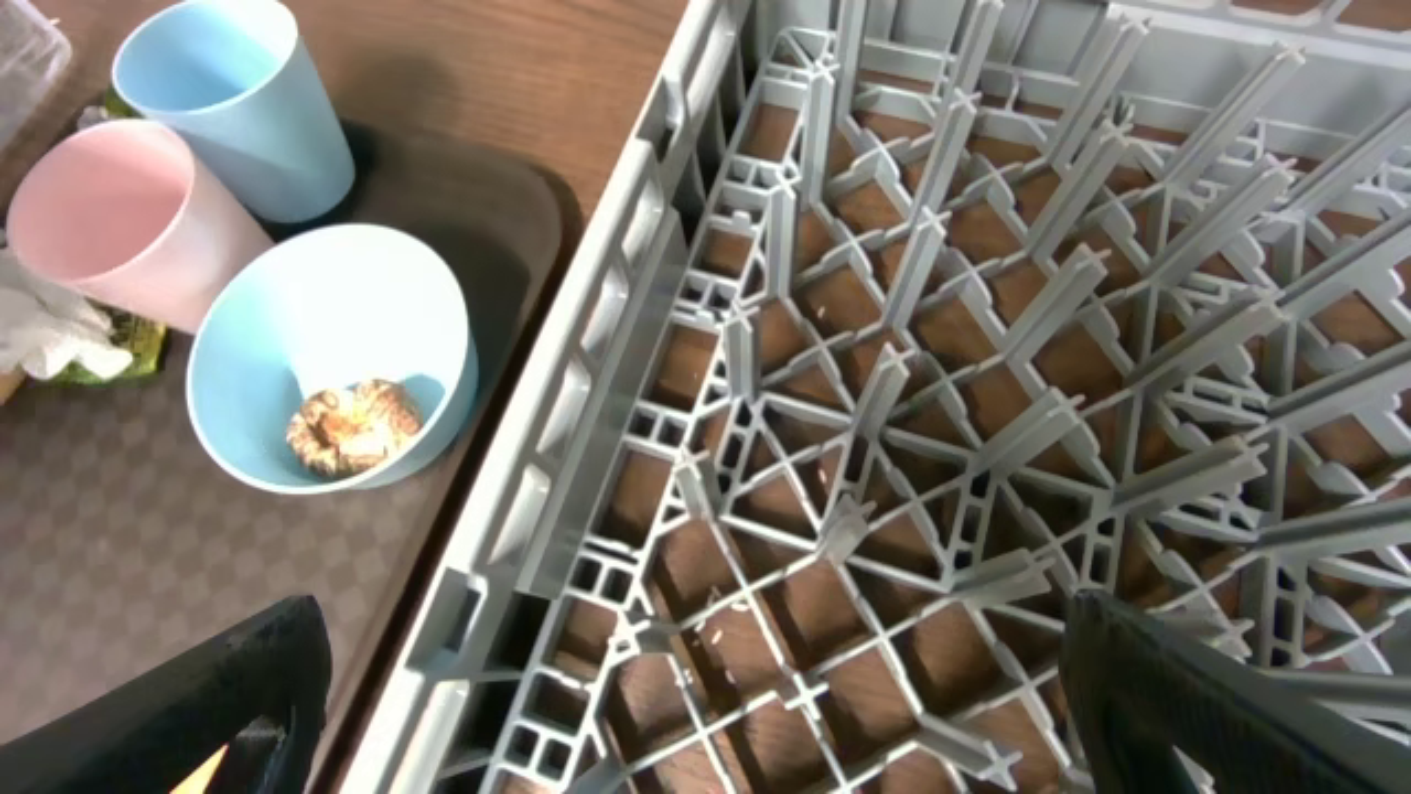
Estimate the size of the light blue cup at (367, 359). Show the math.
Actual size: about 12.7 cm
Opposite edges: (190, 359), (477, 359)
Apparent size = 477 - 190 = 287 px
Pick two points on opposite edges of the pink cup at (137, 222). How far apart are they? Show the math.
Actual size: about 6.9 cm
Opposite edges: (78, 289), (195, 158)
Apparent size = sqrt((195 - 78)^2 + (289 - 158)^2) = 176 px
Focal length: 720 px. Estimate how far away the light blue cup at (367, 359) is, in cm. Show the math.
Depth = focal length * actual size / apparent size = 720 * 12.7 / 287 = 31.9 cm
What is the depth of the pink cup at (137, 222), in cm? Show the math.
Depth = focal length * actual size / apparent size = 720 * 6.9 / 176 = 28.2 cm
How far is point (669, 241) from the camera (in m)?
0.301
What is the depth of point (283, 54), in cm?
31.8
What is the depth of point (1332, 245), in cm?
30.7
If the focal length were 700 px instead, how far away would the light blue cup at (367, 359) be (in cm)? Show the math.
Depth = focal length * actual size / apparent size = 700 * 12.7 / 287 = 31.0 cm
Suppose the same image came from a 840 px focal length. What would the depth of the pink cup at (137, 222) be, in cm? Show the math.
Depth = focal length * actual size / apparent size = 840 * 6.9 / 176 = 32.9 cm
